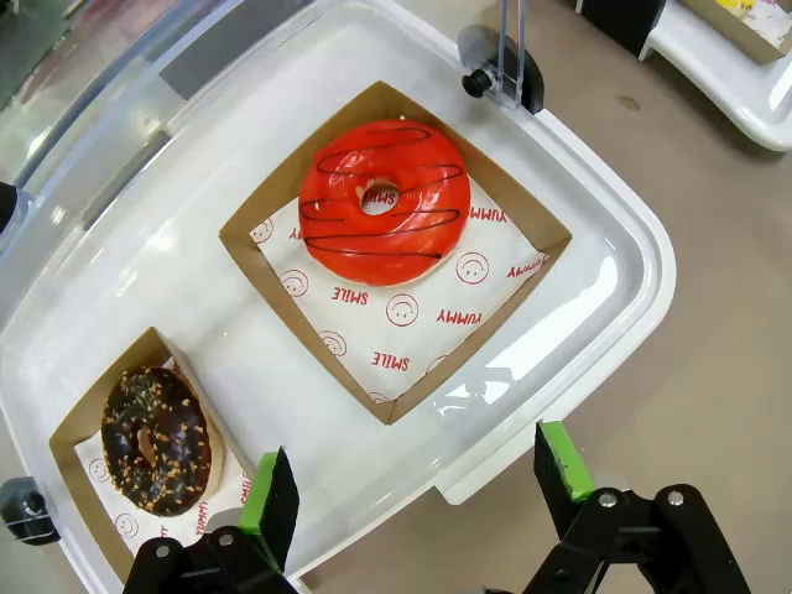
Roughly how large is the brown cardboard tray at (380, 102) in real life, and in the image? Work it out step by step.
True size ~ 13.9 cm
Edges: (298, 338), (483, 153)
Apparent size = sqrt((483 - 298)**2 + (338 - 153)**2) = 262 px
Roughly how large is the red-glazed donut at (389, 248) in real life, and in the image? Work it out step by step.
True size ~ 8.9 cm
Edges: (300, 202), (469, 202)
Apparent size = 469 - 300 = 169 px
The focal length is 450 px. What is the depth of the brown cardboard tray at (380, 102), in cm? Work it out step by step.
Distance = focal length * true size / apparent size = 450 * 13.9 / 262 = 23.9 cm
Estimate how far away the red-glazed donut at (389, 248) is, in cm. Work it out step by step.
Distance = focal length * true size / apparent size = 450 * 8.9 / 169 = 23.7 cm
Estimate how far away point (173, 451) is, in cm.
21.6
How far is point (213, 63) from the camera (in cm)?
26.7
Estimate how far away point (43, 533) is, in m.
0.229
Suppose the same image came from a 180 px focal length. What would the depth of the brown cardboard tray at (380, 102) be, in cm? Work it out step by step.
Distance = focal length * true size / apparent size = 180 * 13.9 / 262 = 9.5 cm
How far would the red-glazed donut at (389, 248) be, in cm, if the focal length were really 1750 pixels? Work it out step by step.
Distance = focal length * true size / apparent size = 1750 * 8.9 / 169 = 92.2 cm
